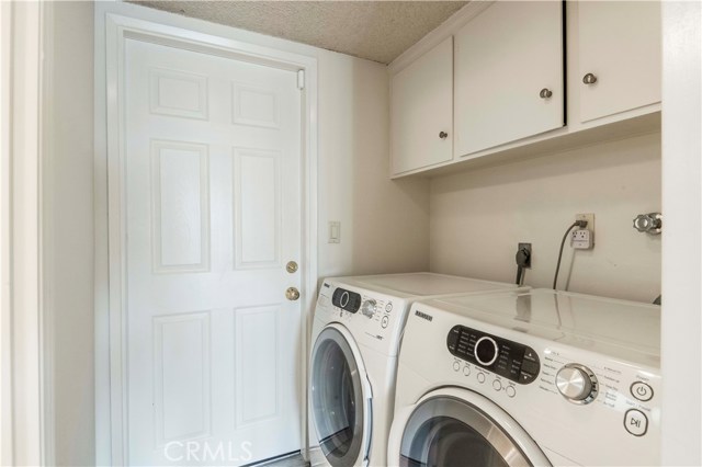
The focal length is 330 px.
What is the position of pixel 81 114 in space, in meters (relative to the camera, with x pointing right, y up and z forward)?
(-0.92, 0.41, 1.12)

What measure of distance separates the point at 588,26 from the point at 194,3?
4.94 feet

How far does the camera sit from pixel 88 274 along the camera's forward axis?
124 cm

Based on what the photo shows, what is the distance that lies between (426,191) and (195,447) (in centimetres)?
187

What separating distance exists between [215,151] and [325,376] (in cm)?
118

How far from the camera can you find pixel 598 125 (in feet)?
3.34

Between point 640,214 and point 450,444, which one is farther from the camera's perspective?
point 640,214

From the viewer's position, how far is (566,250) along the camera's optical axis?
137 centimetres

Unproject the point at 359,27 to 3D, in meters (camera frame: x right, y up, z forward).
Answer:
(0.04, 1.00, 1.59)

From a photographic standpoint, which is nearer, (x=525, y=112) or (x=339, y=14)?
(x=525, y=112)

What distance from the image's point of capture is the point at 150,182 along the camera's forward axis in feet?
4.91

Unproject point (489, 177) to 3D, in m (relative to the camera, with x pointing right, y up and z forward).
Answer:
(0.72, 0.29, 1.70)

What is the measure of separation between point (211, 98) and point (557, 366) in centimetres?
173

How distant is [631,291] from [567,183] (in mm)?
469

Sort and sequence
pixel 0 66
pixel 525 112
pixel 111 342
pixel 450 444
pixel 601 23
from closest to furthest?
pixel 0 66
pixel 450 444
pixel 601 23
pixel 525 112
pixel 111 342

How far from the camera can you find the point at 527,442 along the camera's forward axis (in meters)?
0.63

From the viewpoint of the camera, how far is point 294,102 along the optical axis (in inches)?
71.0

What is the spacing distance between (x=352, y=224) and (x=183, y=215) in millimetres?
872

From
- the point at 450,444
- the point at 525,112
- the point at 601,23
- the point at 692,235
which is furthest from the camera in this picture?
the point at 525,112

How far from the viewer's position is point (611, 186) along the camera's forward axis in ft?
4.03

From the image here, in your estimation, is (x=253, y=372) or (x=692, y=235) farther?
(x=253, y=372)

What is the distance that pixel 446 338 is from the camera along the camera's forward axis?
84 cm

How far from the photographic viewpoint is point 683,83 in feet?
1.04
